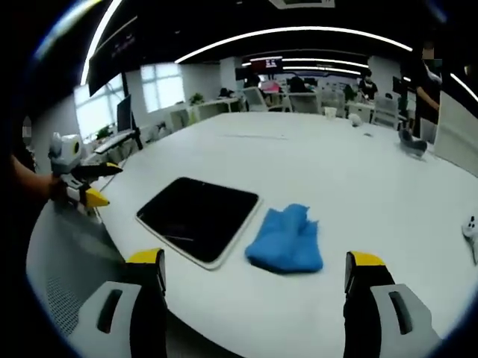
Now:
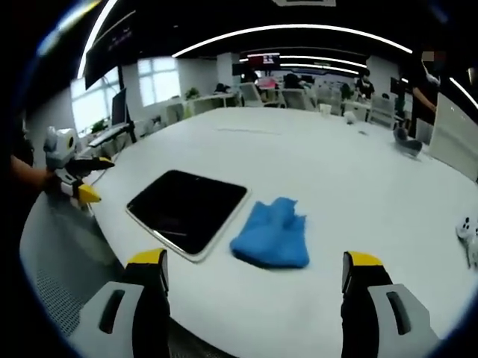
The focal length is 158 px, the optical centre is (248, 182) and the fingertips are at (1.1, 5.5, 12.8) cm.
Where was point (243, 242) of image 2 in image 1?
[258, 249]
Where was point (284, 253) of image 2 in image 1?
[298, 259]
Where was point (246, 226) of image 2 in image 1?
[260, 233]
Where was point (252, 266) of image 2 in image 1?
[266, 272]
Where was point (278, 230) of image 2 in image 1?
[292, 237]
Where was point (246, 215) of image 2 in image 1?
[259, 222]
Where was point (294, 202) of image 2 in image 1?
[306, 208]
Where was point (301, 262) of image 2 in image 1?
[315, 267]
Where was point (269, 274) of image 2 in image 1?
[282, 279]
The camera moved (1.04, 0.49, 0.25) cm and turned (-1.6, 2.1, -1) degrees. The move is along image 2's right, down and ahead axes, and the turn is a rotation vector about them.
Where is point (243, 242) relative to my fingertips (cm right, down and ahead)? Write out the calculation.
Match in image 1: (258, 249)
Lens distortion: small
Without the rotation = (258, 249) rotated by (1.6, -2.1, 1) degrees = (251, 244)
Parallax in x = 251 − 243 = 8 px, too small to triangulate
Estimated depth ≈ 18.3 cm
Right of the camera ≈ -0.6 cm
Down from the camera ≈ 7.4 cm
From the fingertips = (right, down, depth) − fingertips = (-0.6, 7.4, 18.3) − (1.1, 5.5, 12.8) = (-1.7, 1.9, 5.5) cm
Would the fingertips close on that exact spot? no
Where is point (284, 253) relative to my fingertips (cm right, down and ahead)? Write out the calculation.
Match in image 1: (298, 259)
Lens distortion: too large to triangulate
Estimated depth ≈ 16.6 cm
Right of the camera ≈ 4.1 cm
Down from the camera ≈ 8.2 cm
From the fingertips = (right, down, depth) − fingertips = (4.1, 8.2, 16.6) − (1.1, 5.5, 12.8) = (3.0, 2.7, 3.8) cm
Would the fingertips close on that exact spot? no
